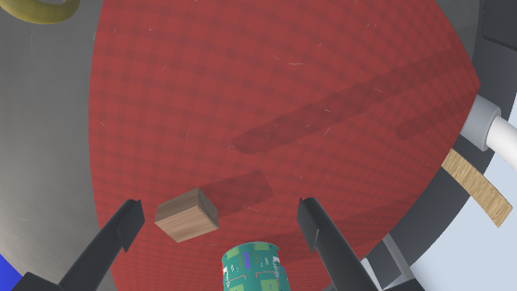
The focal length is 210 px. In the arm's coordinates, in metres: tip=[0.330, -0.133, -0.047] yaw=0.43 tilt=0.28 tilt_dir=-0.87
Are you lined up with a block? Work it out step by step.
Block: pixel (187, 215)
Where the gripper would land: (216, 172)
Error right in the image ≈ -0.026 m
Error up in the image ≈ -0.022 m
Image right, in the arm's axes = (cos(yaw), sin(yaw)) = (cos(0.43), sin(0.43)) = (0.909, 0.417)
Image up, in the arm's axes = (-sin(yaw), cos(yaw)) = (-0.417, 0.909)
Move = error right · image right + error up · image up = -0.026 · (0.909, 0.417) + (-0.022) · (-0.417, 0.909) = (-0.014, -0.031) m
New position = tip + move = (0.330, -0.133) + (-0.014, -0.031) = (0.316, -0.164) m
Length of the move = √((-0.014)² + (-0.031)²) = 0.034 m
Lined up (within 0.02 m)? 0.034 ≥ 0.02, so no
